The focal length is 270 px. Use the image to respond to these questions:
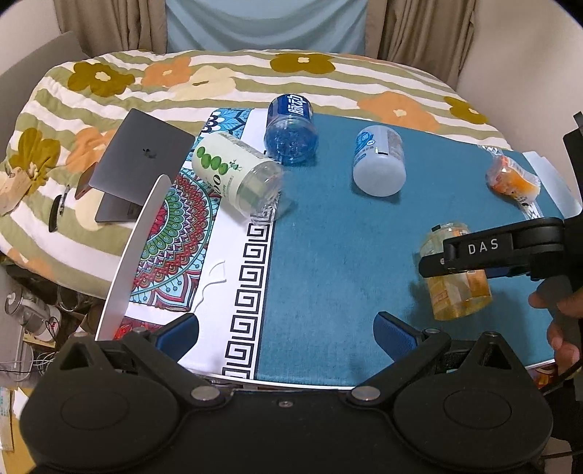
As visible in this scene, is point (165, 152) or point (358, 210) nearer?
point (358, 210)

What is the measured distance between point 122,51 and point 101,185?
113.9cm

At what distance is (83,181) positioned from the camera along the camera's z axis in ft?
1.870

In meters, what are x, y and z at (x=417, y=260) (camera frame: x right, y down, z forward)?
(0.138, 0.007, 0.262)

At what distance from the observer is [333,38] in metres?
1.161

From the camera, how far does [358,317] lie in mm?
230

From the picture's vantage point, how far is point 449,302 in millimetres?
191

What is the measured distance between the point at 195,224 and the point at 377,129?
0.237 m

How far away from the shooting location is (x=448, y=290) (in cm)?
19.5

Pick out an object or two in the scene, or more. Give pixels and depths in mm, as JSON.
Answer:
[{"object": "laptop", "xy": [142, 164], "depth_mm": 520}, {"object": "teal cloth", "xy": [346, 237], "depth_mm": 275}]

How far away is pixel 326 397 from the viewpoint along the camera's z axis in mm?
61

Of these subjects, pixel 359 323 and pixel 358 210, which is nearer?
pixel 359 323

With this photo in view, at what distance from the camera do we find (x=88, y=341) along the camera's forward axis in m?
0.075

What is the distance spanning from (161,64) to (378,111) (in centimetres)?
96.8

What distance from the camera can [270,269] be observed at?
25.4 cm

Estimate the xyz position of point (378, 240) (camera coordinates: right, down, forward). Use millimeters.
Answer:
(98, -14, 274)

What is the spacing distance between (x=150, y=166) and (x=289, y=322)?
50.2cm

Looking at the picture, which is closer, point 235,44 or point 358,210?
point 358,210
